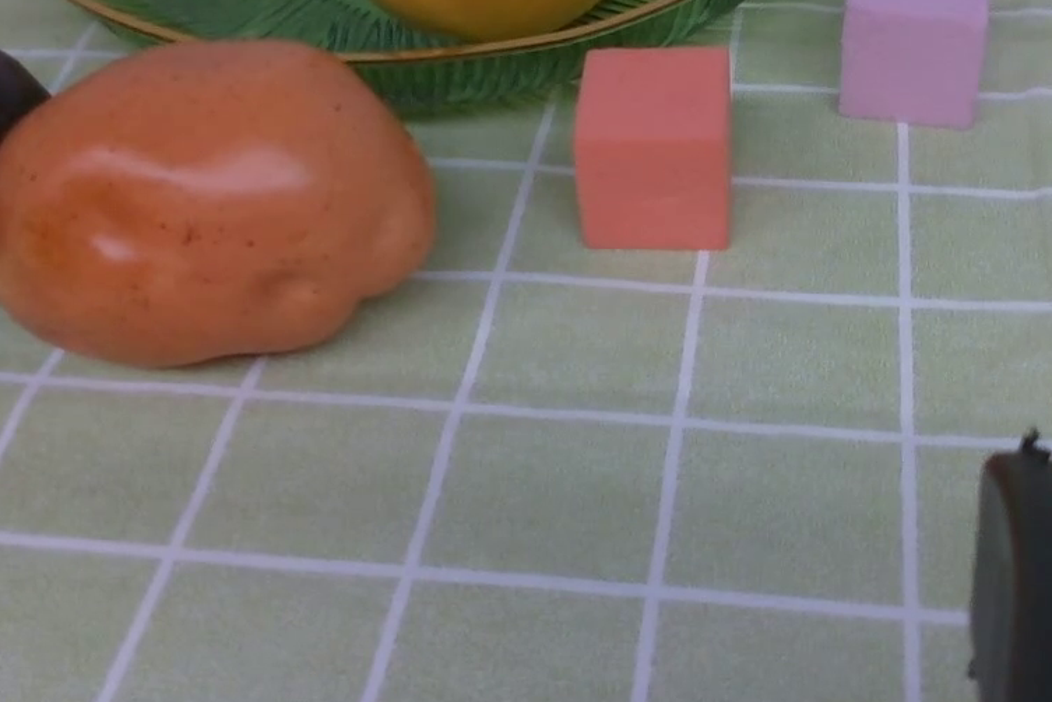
I'm wondering whether the red cube located at (x=653, y=144) is less wide than 6.3 cm.
[A] Yes [B] No
Answer: [A]
From where this photo was taken, how far away is the potato located at (x=203, y=200)?
[A] 25.4 cm [B] 50.8 cm
Answer: [A]
What's the 3D distance the red cube located at (x=653, y=144) to the potato located at (x=203, y=200)?
[A] 9.4 cm [B] 5.6 cm [C] 15.8 cm
Answer: [A]
